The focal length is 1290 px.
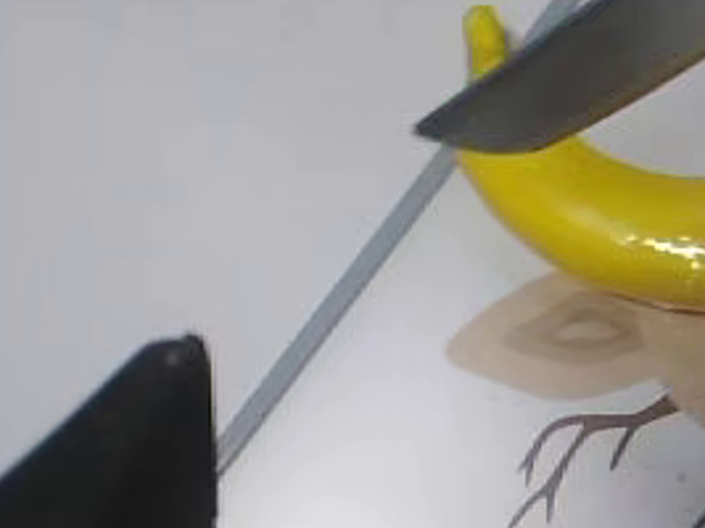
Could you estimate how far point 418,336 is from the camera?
1.270ft

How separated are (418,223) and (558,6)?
0.271ft

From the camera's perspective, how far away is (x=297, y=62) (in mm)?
423

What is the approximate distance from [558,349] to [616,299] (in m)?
0.02

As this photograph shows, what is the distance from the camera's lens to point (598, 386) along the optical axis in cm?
37.2

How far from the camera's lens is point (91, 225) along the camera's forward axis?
0.42 meters

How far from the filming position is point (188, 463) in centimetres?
11.6

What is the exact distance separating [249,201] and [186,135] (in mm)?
32

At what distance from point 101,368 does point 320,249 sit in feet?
0.25

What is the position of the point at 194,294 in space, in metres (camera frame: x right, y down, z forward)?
(-0.049, 0.009, 0.412)

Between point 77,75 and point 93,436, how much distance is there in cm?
35.5

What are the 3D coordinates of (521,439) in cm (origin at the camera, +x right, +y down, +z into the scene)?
(4.8, 4.9, 37.3)

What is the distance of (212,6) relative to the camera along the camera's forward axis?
1.425ft

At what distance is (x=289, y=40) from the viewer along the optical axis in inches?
16.74

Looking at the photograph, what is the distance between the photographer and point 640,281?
1.147 ft

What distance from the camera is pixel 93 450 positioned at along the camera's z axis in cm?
9.9

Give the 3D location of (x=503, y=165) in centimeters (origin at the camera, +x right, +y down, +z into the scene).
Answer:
(4.2, -2.8, 36.3)
